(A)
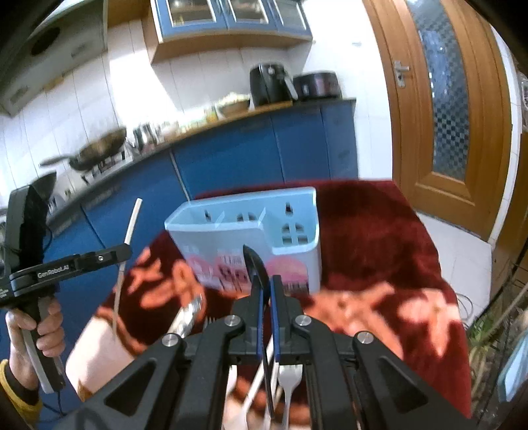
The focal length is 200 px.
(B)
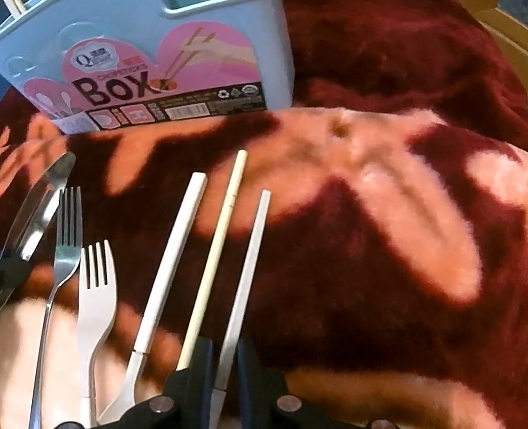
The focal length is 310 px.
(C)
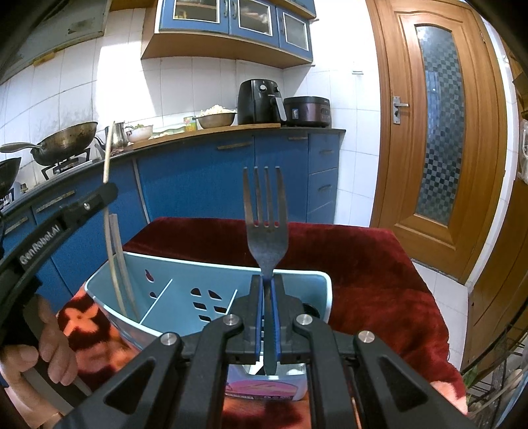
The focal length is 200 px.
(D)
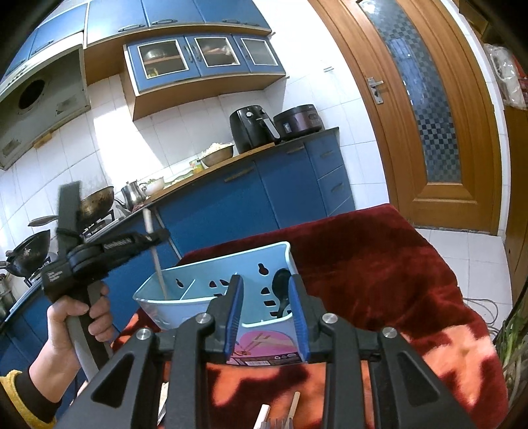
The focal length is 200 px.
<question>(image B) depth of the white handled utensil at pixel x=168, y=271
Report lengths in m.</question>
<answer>0.126</answer>
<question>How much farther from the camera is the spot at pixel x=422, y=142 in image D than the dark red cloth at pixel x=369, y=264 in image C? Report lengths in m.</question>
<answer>0.567</answer>
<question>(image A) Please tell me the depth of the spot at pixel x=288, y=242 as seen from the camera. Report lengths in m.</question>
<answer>0.274</answer>
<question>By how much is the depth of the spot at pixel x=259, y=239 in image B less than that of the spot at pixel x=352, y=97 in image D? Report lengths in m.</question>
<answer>0.881</answer>
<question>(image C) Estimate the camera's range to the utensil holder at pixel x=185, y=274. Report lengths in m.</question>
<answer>0.153</answer>
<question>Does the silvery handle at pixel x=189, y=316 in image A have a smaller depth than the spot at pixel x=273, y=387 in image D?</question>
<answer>No</answer>
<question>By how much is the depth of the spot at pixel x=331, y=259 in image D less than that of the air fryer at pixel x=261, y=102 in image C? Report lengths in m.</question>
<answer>0.615</answer>
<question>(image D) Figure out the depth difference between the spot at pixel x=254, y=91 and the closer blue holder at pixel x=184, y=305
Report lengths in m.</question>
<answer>1.236</answer>
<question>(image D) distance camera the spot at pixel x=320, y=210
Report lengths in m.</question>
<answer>1.172</answer>
